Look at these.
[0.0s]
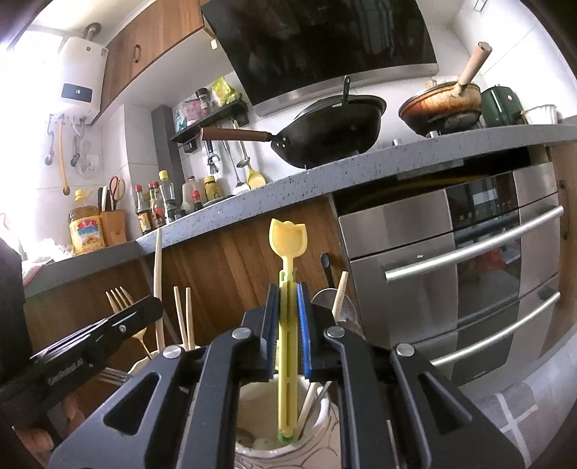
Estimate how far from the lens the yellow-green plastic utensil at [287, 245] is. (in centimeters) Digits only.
13.9
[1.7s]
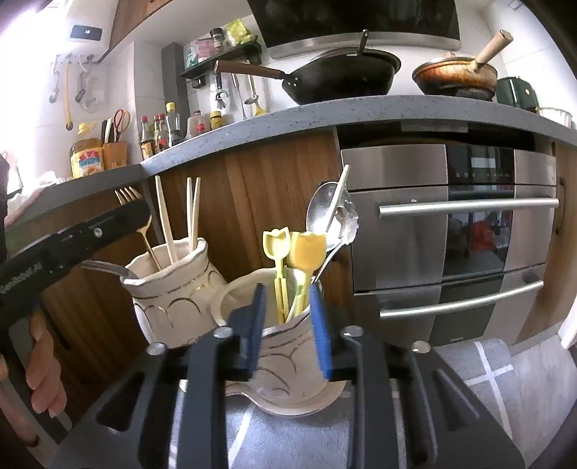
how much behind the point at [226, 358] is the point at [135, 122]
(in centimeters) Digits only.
64.2
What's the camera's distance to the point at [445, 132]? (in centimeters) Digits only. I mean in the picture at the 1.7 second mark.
36.7
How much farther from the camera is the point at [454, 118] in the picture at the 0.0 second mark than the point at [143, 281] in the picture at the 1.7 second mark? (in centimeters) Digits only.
29.0
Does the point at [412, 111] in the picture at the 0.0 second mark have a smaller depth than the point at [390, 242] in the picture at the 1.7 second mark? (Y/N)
N.
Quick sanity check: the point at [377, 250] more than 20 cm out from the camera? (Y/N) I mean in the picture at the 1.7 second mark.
Y.
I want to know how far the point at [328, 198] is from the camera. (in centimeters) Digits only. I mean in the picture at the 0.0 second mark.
36.1
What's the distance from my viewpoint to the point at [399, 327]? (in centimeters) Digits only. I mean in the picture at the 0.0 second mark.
35.8
